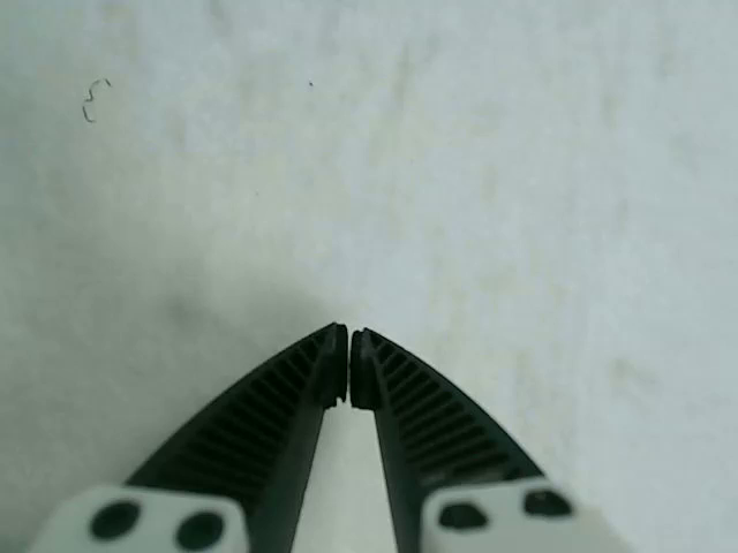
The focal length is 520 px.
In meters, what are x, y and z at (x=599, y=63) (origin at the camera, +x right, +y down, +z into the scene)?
(0.071, -0.062, 0.159)

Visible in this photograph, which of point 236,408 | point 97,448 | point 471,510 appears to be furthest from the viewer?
point 97,448

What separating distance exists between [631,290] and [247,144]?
11.7 cm

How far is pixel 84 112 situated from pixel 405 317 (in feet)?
0.346

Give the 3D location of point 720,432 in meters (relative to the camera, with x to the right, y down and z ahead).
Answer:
(0.105, 0.048, 0.154)

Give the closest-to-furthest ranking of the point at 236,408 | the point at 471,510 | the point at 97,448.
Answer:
the point at 471,510
the point at 236,408
the point at 97,448

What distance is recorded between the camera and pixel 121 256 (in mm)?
143

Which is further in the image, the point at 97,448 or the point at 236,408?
the point at 97,448

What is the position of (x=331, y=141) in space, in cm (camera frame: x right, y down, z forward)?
(-0.9, -3.8, 15.4)

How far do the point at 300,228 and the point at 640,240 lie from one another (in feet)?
0.321

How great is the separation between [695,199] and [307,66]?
0.392ft

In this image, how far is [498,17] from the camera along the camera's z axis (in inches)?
6.07

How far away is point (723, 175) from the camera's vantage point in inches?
6.09

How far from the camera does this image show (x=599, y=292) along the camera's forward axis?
0.493ft

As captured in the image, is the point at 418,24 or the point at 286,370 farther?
the point at 418,24

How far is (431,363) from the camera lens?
5.80 inches

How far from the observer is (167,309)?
0.469ft

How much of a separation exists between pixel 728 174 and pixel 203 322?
15.8 centimetres

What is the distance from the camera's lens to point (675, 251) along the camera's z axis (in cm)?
15.6

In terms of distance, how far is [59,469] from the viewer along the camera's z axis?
137 millimetres

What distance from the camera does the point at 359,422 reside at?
0.144 meters

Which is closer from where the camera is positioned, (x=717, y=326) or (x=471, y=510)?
(x=471, y=510)

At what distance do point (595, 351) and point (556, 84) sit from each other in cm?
8.0
